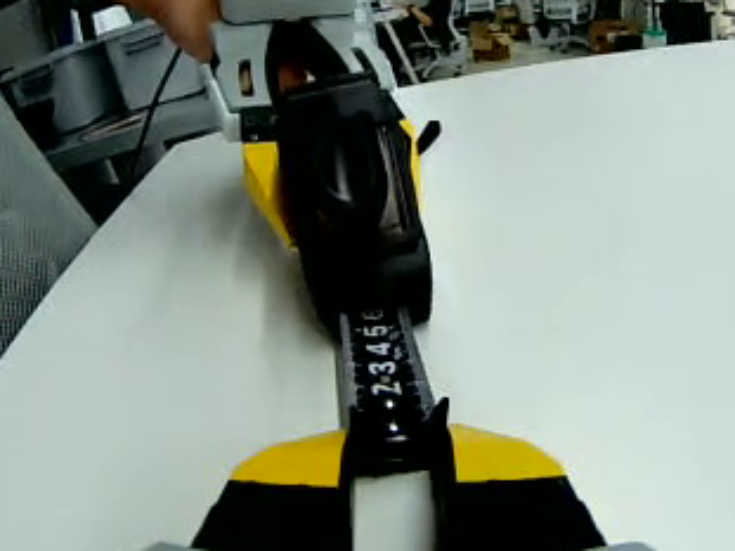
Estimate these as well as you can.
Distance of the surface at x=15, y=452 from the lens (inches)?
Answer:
It's 5.9 inches away.
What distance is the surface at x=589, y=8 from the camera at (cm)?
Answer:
About 390.6 centimeters.
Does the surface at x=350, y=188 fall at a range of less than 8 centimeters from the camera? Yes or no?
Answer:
no
